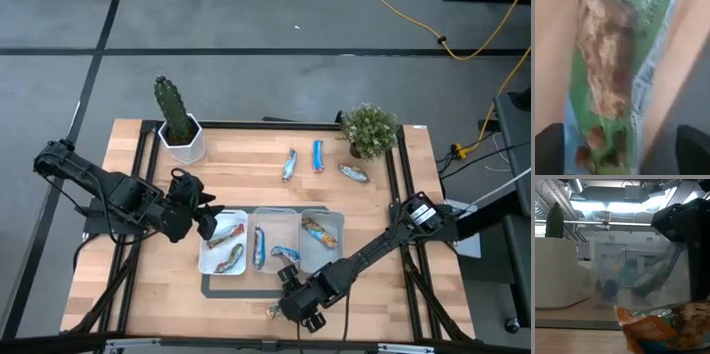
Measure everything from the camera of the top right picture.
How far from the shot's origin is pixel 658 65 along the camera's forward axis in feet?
0.39

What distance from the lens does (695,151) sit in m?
0.09

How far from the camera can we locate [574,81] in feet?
0.31

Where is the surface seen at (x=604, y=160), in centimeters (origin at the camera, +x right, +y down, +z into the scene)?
(-0.6, 2.1, 9.2)

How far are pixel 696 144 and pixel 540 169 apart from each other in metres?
0.04

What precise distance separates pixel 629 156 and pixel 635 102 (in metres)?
0.02

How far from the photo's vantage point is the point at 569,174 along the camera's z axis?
93 millimetres

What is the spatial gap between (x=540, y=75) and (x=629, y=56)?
37 mm

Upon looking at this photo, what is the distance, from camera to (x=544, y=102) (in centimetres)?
11.2

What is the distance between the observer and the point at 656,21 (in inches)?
3.74

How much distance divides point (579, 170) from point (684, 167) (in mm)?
33

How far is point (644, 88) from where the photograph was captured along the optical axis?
96 mm

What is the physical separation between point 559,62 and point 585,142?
35mm

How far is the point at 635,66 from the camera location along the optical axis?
9.3cm

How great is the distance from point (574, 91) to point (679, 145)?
0.130 ft

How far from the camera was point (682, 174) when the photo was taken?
0.10 meters

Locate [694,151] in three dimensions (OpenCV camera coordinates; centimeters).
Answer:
(2.0, 1.9, 9.4)

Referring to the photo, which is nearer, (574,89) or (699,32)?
(574,89)

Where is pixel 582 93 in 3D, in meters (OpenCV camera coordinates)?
(-0.012, 0.002, 0.093)
